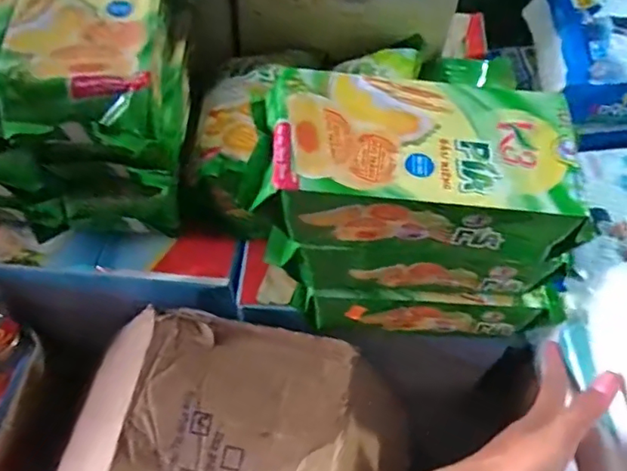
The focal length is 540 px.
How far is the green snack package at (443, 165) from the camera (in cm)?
39.5
